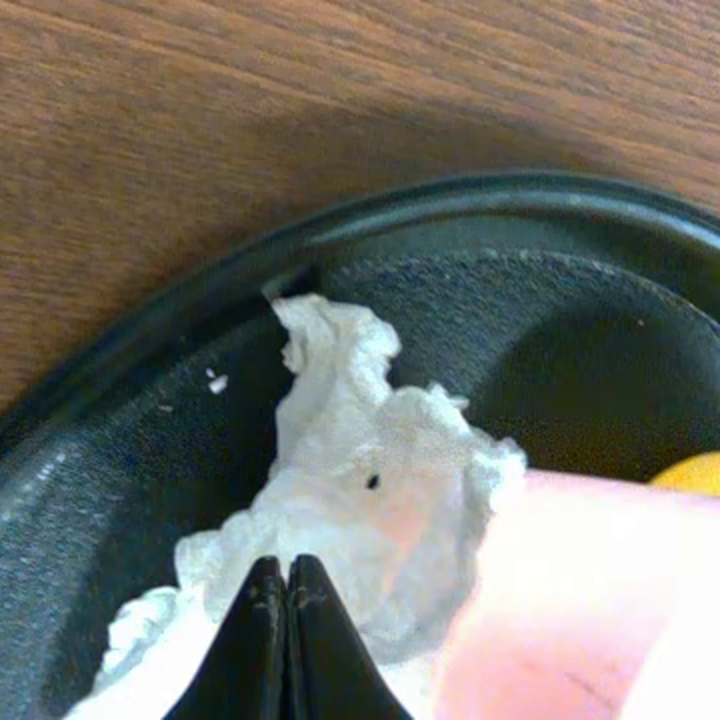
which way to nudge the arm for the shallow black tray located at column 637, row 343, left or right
right
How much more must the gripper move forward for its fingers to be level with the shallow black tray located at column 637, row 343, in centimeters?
10.4 centimeters
